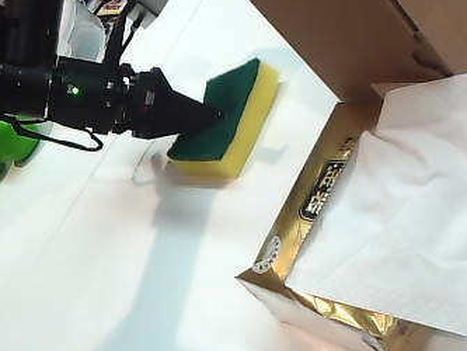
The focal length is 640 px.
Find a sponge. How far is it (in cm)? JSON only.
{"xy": [243, 93], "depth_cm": 54.4}
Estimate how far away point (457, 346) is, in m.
0.325
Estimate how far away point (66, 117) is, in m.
0.529
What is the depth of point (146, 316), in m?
0.513
